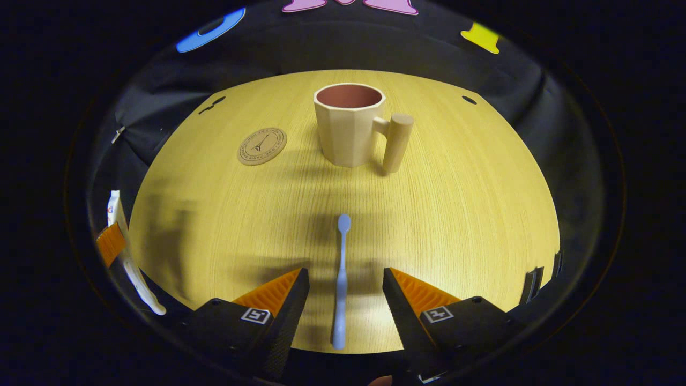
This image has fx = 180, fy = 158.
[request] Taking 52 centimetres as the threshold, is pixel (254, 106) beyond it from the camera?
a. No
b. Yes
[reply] a. No
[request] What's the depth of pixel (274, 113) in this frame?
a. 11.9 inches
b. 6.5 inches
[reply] a. 11.9 inches
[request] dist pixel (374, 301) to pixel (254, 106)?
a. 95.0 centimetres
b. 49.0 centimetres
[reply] b. 49.0 centimetres
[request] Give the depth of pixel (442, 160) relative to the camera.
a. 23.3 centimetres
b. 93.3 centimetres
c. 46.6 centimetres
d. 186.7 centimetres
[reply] a. 23.3 centimetres
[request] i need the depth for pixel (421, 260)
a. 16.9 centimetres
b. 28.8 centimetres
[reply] a. 16.9 centimetres
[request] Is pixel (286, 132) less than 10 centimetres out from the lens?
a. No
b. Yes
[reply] a. No
